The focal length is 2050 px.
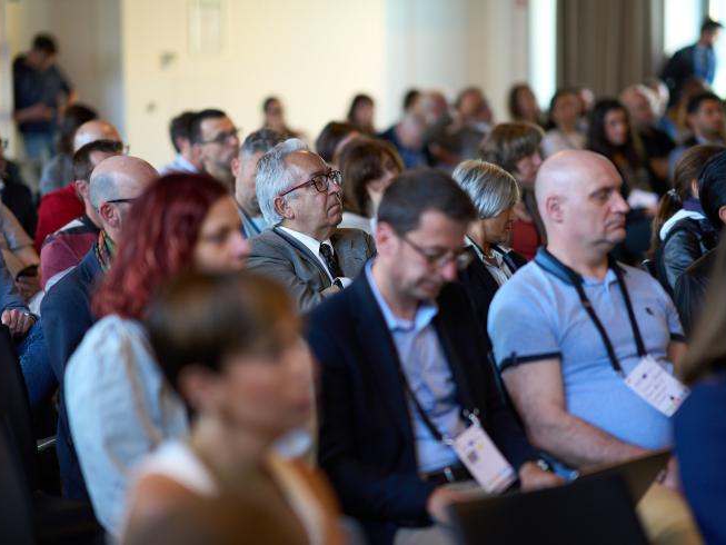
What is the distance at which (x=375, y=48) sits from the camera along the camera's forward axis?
21308mm

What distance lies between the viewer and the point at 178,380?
2.93m

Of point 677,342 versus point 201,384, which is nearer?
point 201,384

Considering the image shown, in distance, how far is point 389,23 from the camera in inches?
851

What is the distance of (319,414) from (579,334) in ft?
3.38

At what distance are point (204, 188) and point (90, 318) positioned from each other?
142cm

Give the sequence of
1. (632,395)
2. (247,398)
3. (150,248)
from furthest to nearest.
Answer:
(632,395), (150,248), (247,398)

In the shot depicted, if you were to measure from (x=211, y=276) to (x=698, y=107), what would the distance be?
451 inches

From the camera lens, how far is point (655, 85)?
1978 centimetres

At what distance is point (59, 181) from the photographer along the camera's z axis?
11.5 m

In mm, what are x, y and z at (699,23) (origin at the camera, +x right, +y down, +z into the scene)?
(3590, -2648, 21798)

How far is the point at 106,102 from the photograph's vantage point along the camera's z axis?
830 inches

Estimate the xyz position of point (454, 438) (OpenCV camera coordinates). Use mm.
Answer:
(206, 375, 4624)

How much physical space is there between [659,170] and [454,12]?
8247 mm

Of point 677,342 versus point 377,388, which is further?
point 677,342

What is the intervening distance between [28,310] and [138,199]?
3.32 meters

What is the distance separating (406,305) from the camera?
183 inches

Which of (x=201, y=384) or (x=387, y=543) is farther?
(x=387, y=543)

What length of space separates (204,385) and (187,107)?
57.8 ft

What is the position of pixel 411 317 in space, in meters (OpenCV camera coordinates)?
(0.11, 0.10, 4.68)

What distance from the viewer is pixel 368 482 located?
169 inches

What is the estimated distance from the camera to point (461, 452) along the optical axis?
457 cm

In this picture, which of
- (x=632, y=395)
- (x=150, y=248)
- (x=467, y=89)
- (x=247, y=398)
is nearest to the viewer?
(x=247, y=398)
